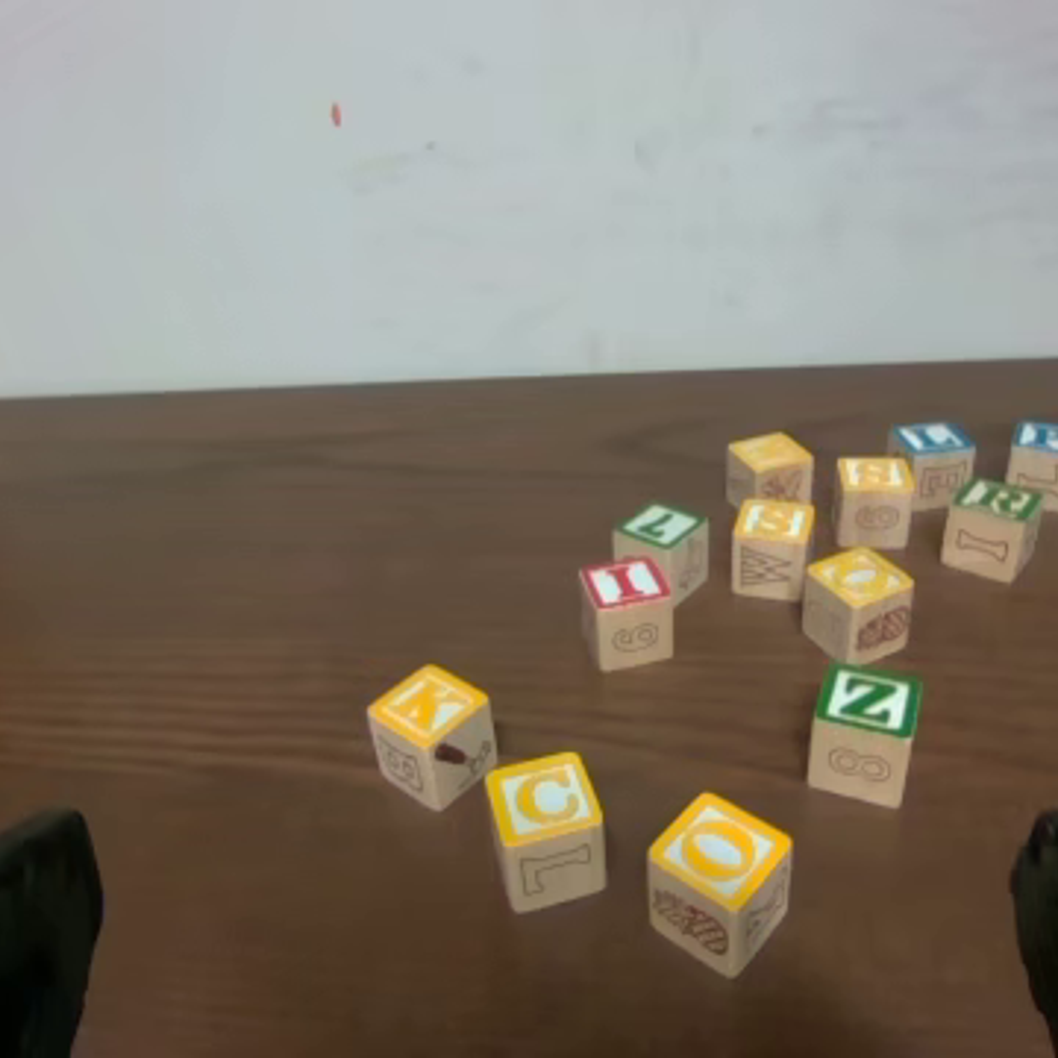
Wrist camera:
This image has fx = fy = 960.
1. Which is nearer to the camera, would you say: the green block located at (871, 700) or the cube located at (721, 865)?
The cube.
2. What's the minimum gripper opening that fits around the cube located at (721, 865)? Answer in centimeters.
Approximately 3.9 centimetres.
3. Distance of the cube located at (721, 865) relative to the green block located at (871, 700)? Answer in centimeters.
Approximately 8.1 centimetres.
